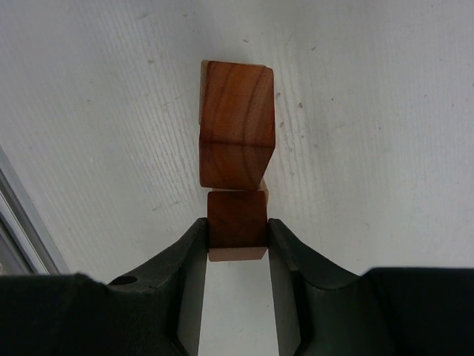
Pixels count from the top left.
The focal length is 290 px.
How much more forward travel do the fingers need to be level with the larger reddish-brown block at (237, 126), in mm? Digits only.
15
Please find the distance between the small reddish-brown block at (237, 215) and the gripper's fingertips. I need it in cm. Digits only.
0.2
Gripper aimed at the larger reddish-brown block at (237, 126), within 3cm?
No
